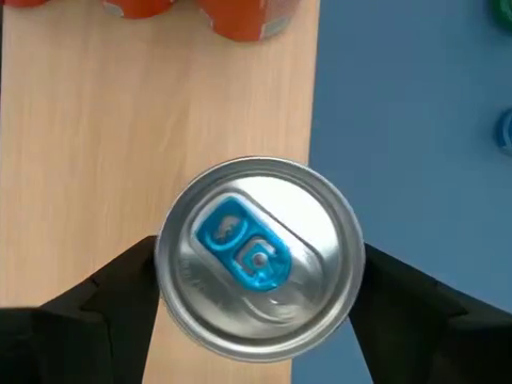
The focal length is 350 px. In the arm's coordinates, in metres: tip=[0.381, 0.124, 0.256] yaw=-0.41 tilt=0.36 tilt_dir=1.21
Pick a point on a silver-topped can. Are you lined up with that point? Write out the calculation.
Silver-topped can: at (257, 254)
Going straight down, the gripper lands at: (254, 254)
Gap right in the image ≈ -0.001 m
Gap up in the image ≈ 0.004 m
Image right, in the arm's axes = (cos(yaw), sin(yaw)) = (cos(-0.41), sin(-0.41)) = (0.917, -0.399)
Image up, in the arm's axes = (-sin(yaw), cos(yaw)) = (0.399, 0.917)
Move = gap right × image right + gap up × image up = -0.001 × (0.917, -0.399) + 0.004 × (0.399, 0.917) = (0.001, 0.004) m
Goal = tip + move = (0.381, 0.124) + (0.001, 0.004) = (0.382, 0.128) m
Distance to move = √(0.001² + 0.004²) = 0.004 m
Lined up (within 0.02 m)? 0.004 < 0.02, so yes
